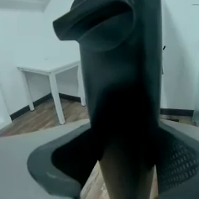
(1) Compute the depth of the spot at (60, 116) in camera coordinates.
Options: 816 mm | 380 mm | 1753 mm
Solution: 1753 mm
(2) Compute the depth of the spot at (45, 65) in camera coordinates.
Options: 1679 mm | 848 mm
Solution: 1679 mm
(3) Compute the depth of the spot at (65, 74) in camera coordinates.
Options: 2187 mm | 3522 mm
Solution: 2187 mm
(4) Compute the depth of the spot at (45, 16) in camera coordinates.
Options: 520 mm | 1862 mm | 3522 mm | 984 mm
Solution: 1862 mm
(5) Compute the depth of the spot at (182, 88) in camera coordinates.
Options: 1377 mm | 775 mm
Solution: 1377 mm
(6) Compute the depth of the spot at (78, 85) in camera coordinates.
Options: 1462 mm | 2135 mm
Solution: 2135 mm
